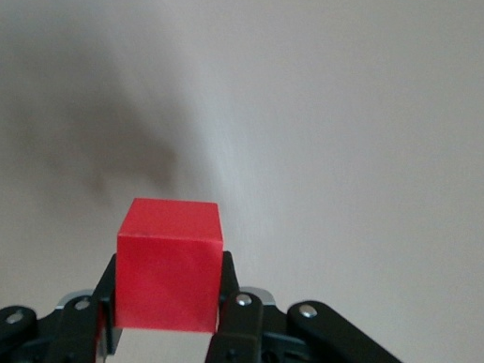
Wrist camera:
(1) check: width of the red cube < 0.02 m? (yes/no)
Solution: no
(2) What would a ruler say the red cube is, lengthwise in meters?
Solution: 0.048 m
